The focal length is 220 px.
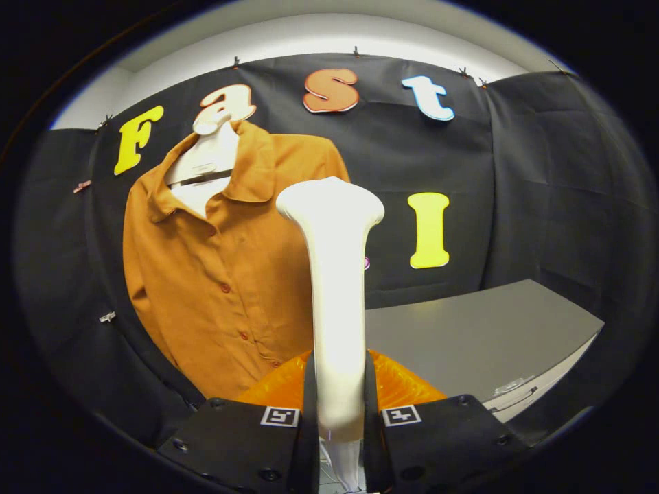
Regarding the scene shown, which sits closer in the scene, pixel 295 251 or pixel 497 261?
pixel 295 251

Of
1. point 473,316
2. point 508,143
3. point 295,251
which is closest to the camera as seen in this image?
point 295,251

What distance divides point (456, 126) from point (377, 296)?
85.1 centimetres

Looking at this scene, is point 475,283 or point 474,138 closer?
point 474,138

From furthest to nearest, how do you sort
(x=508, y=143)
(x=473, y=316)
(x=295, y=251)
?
(x=508, y=143) → (x=473, y=316) → (x=295, y=251)

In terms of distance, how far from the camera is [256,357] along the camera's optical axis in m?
0.325

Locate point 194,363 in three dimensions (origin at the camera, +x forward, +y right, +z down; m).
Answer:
(0.317, -0.266, 0.252)

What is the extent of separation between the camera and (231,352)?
326 millimetres

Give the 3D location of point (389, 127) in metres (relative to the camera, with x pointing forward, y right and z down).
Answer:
(0.671, 0.204, -0.488)

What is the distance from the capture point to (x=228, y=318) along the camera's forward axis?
31.9cm

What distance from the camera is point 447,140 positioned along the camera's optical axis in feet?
2.258

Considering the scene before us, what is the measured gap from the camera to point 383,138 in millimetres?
682

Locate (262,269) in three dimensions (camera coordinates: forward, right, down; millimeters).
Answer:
(311, -96, 37)

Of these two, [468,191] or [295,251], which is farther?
[468,191]

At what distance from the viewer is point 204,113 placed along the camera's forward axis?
0.600m

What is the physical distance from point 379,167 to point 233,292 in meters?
0.635

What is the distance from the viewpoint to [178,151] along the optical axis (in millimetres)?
280

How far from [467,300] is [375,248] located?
40.0 cm

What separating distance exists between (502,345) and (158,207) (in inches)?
24.00

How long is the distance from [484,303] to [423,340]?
0.649 ft

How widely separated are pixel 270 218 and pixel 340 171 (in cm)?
12.9

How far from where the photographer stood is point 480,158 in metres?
0.707

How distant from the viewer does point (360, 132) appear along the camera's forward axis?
672 millimetres
